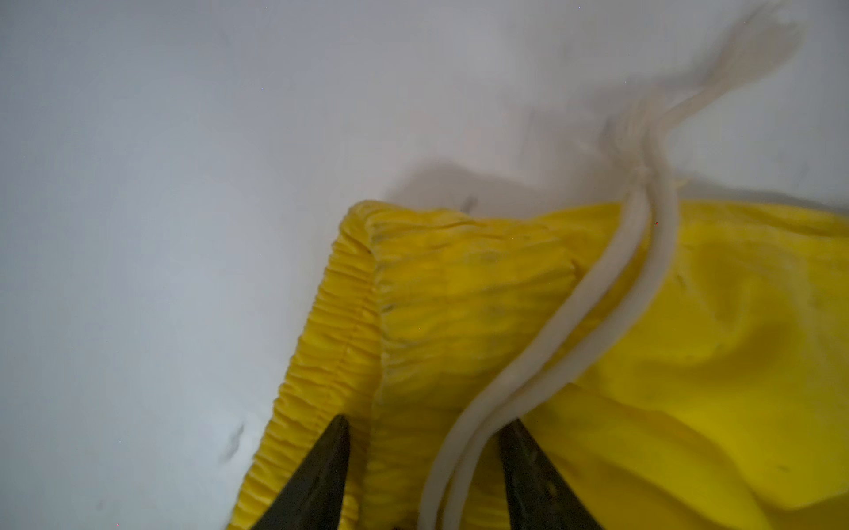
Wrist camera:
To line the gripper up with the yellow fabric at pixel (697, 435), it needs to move 8.4 centimeters right.
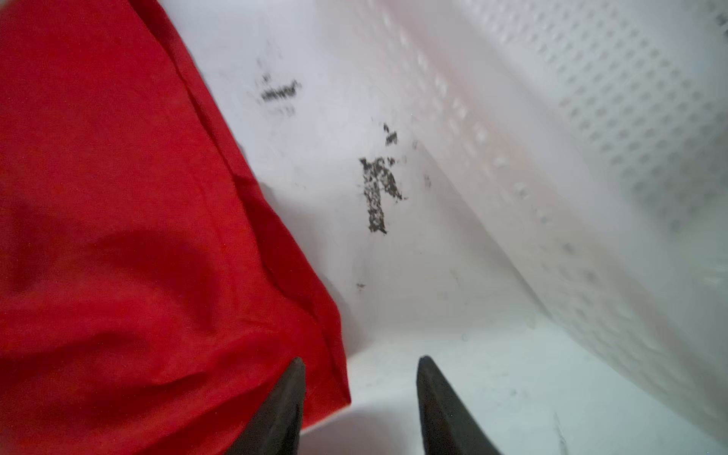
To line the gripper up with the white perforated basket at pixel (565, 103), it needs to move 13.8 centimeters right.
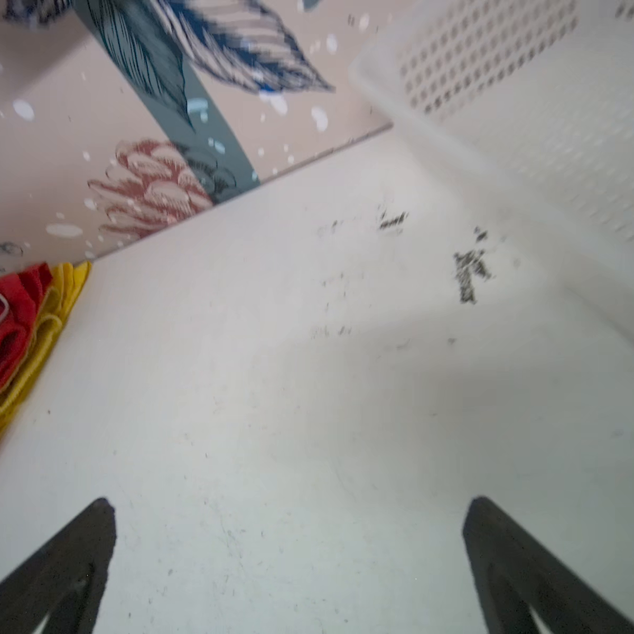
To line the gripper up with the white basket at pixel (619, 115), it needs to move 25.8 centimeters right.
